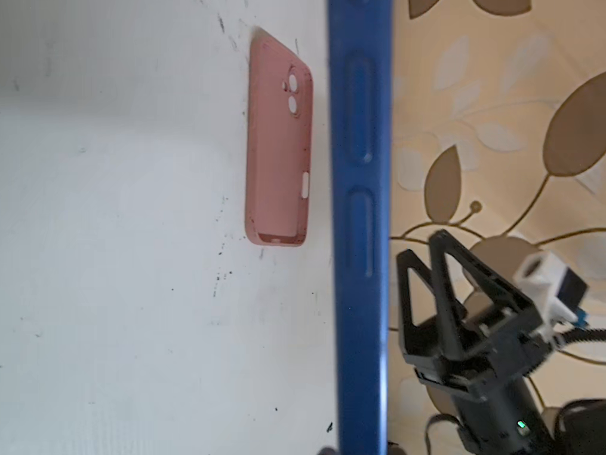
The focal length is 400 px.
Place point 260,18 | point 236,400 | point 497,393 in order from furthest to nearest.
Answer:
point 260,18 → point 236,400 → point 497,393

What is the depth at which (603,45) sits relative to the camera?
0.47m

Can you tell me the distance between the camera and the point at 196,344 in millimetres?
268

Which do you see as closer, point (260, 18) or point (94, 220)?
point (94, 220)

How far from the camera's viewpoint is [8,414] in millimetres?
182

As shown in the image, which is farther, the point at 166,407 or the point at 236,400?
the point at 236,400

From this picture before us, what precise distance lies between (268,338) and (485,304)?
0.570 ft

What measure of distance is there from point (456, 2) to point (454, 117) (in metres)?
0.15

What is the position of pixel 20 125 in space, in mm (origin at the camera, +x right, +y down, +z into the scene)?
(-115, -39, 189)

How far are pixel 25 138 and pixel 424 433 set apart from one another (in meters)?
0.64

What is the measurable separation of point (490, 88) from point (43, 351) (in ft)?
1.89

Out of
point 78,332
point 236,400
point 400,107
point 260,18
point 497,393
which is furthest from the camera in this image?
point 400,107

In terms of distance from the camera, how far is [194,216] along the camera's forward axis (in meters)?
0.27

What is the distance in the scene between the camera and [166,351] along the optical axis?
24.8 centimetres

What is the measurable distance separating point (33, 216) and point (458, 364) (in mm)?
250

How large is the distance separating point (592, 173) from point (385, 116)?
0.57 metres

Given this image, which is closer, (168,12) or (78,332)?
(78,332)

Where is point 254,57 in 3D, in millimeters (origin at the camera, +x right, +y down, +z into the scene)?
(-33, -118, 314)

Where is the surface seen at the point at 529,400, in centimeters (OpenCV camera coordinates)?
(16.1, 11.5, 25.8)

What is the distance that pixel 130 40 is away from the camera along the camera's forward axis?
0.759 ft

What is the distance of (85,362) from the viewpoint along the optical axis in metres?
0.21

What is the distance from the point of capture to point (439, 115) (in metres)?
0.59

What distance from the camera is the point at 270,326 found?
33.5 centimetres
